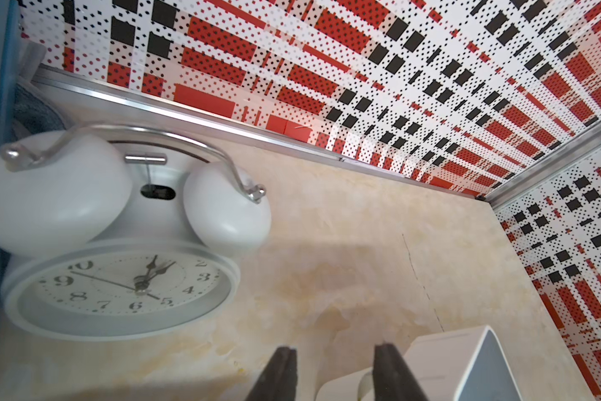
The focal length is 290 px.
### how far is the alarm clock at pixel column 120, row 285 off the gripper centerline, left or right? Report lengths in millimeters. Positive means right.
-109

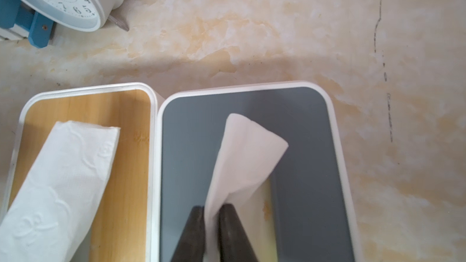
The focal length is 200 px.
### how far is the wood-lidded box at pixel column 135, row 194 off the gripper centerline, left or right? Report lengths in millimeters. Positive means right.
-52

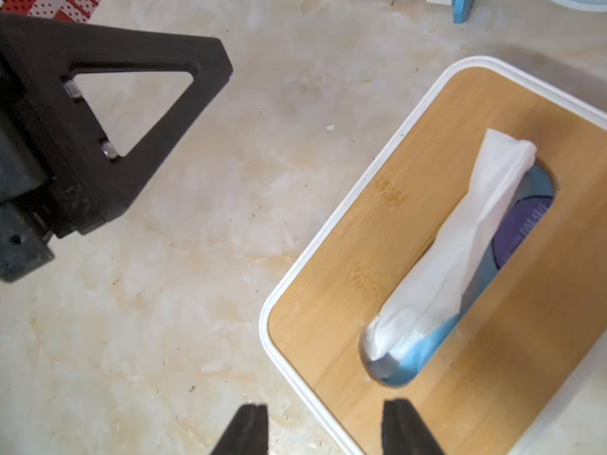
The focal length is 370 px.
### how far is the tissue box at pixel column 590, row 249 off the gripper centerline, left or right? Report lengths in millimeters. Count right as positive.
+114

